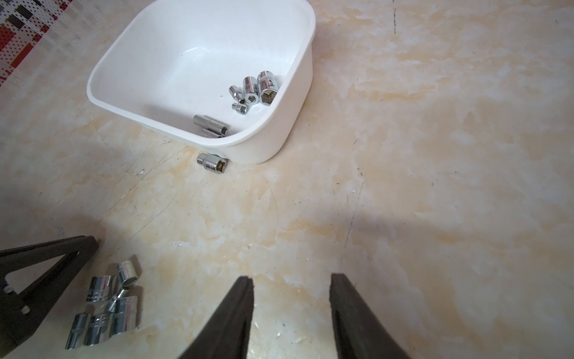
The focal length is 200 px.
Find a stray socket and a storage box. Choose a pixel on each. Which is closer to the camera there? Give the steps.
Stray socket: at (212, 162), depth ≈ 21.4 cm
Storage box: at (273, 146), depth ≈ 19.2 cm
Comparison: 19.2 < 21.4
Closer to the camera: storage box
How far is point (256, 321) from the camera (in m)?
0.165
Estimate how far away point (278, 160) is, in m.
0.214
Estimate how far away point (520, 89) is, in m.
0.183
